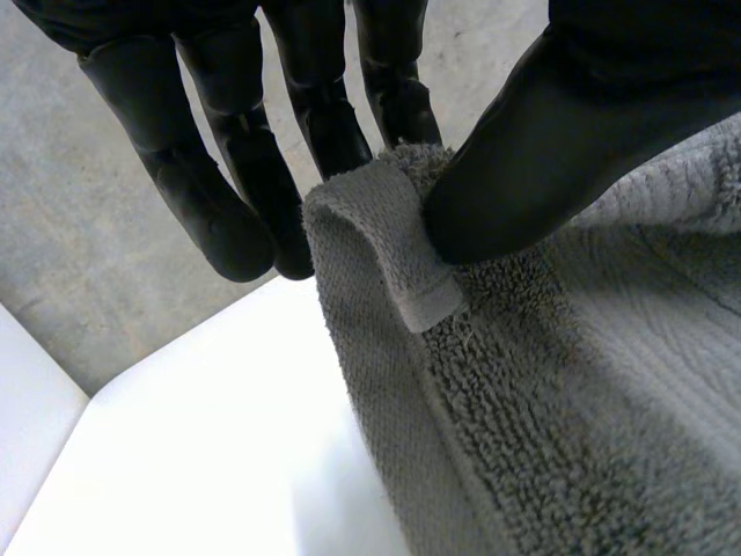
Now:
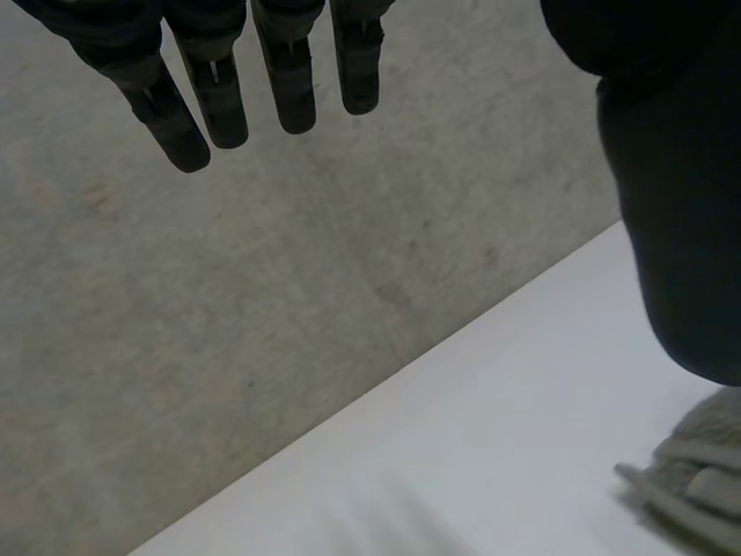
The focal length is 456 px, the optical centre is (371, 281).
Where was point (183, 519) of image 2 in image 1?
[219, 313]
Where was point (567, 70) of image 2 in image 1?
out of view
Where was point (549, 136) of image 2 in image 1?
out of view
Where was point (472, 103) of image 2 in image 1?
out of view
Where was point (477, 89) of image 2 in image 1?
out of view
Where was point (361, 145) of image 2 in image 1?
out of view
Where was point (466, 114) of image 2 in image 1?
out of view
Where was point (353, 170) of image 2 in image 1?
out of view
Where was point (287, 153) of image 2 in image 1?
out of view
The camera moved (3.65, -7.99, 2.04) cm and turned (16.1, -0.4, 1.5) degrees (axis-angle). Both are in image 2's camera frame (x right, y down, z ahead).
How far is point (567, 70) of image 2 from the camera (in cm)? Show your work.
Same point in image 1: out of view, so can't triangulate
Estimated depth ≈ 80.6 cm
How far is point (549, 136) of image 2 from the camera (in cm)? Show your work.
Same point in image 1: out of view, so can't triangulate
Estimated depth ≈ 78.7 cm
